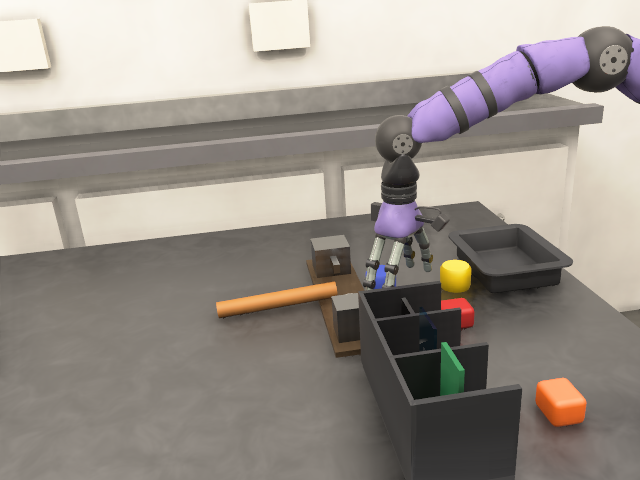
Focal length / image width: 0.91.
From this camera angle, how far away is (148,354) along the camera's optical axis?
0.973m

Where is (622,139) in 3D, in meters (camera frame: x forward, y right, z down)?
(2.191, 1.134, -0.377)

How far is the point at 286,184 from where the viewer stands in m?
1.674

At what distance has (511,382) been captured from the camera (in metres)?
0.843

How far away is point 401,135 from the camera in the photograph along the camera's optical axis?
90.7 centimetres

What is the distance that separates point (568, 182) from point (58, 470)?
1659 millimetres

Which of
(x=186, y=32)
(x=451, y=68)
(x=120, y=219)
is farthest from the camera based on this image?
(x=451, y=68)

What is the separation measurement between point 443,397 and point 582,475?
0.704 feet

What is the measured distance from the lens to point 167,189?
1.627 meters

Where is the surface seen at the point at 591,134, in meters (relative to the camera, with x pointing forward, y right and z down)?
(2.164, 1.005, -0.391)

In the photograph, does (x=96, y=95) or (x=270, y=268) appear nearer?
(x=270, y=268)

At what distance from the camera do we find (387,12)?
6.211 feet

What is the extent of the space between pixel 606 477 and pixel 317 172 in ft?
3.823

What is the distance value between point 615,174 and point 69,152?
1.932 m

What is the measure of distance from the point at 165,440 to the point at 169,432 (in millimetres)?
15

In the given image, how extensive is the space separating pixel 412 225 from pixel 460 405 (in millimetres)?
406

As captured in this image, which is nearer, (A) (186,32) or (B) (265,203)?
(B) (265,203)

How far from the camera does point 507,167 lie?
1.758 m

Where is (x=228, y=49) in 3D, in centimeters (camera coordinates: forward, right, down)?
(186.2, -29.2, -60.7)

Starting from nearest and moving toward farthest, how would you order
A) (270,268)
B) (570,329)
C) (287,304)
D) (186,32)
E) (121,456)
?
(121,456) → (570,329) → (287,304) → (270,268) → (186,32)

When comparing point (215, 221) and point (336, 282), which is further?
point (215, 221)

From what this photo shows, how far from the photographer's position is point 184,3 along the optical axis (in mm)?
1793

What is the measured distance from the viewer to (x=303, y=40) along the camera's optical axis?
6.058 feet
